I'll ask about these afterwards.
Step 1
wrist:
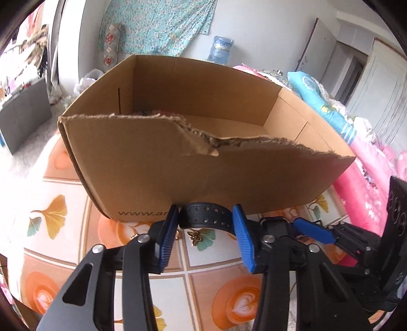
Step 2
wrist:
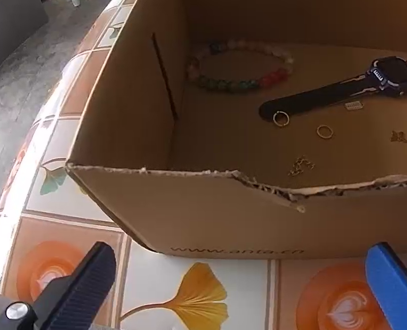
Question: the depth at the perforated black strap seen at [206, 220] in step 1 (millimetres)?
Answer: 103 mm

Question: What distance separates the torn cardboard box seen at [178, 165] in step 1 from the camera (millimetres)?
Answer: 86 mm

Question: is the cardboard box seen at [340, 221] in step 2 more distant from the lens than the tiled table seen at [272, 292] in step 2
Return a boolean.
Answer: false

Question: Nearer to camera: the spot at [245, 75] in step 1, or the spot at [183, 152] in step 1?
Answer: the spot at [183, 152] in step 1

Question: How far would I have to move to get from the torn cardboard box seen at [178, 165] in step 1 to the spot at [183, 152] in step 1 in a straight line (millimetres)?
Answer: 11 mm

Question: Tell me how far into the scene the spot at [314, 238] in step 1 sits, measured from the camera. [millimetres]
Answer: 126 mm

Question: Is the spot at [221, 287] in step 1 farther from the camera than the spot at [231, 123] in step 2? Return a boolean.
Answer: false

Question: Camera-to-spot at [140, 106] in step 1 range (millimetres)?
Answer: 262 mm

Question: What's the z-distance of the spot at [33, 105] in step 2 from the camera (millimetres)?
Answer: 1029 mm

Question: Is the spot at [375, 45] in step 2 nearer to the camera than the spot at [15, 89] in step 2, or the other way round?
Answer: the spot at [375, 45] in step 2

